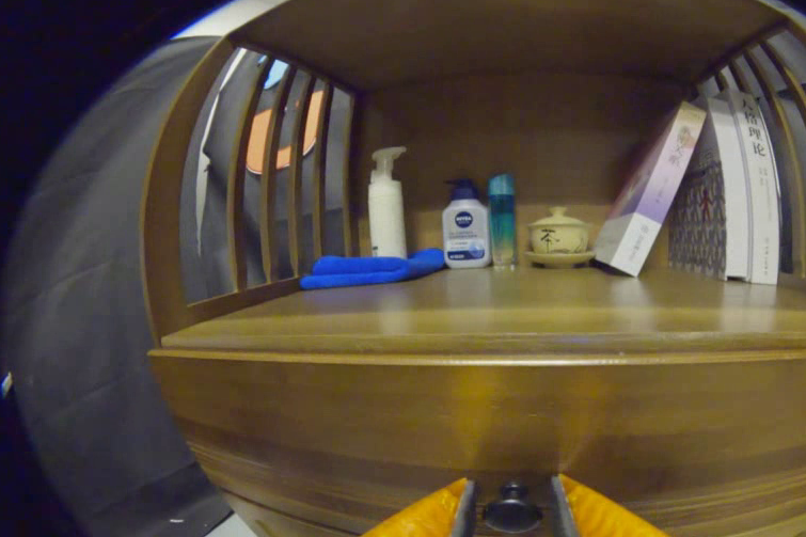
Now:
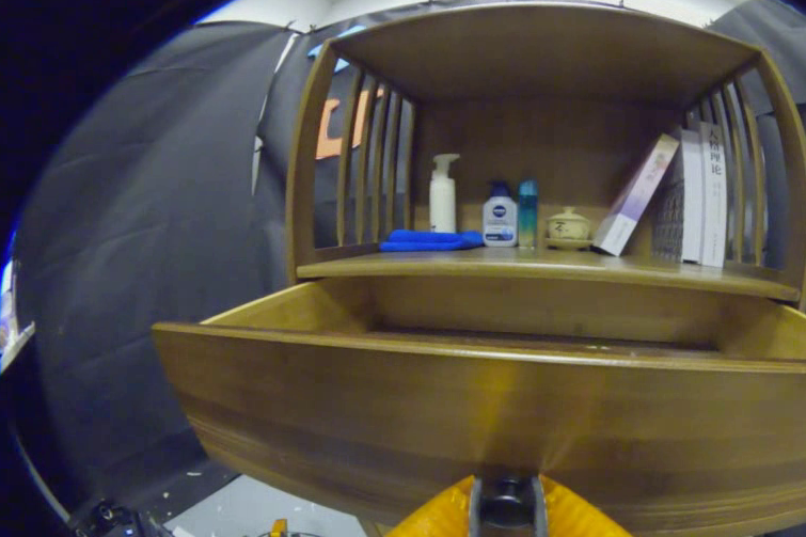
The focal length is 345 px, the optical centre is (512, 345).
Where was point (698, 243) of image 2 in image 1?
[746, 252]
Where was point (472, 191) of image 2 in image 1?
[426, 195]
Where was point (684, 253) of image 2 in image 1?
[729, 267]
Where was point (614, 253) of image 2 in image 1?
[630, 272]
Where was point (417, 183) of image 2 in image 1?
[358, 193]
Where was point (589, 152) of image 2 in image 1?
[579, 134]
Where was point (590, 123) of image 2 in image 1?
[577, 98]
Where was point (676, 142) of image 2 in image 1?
[702, 113]
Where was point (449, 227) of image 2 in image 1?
[397, 247]
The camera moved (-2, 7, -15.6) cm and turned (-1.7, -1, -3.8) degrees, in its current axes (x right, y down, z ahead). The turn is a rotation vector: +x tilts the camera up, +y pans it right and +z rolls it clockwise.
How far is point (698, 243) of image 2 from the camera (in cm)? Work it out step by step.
Same point in image 1: (746, 252)
Lens distortion: too large to triangulate
Depth ~ 42.3 cm
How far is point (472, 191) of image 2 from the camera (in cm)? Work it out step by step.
Same point in image 1: (426, 195)
Lens distortion: too large to triangulate
Depth ~ 58.4 cm
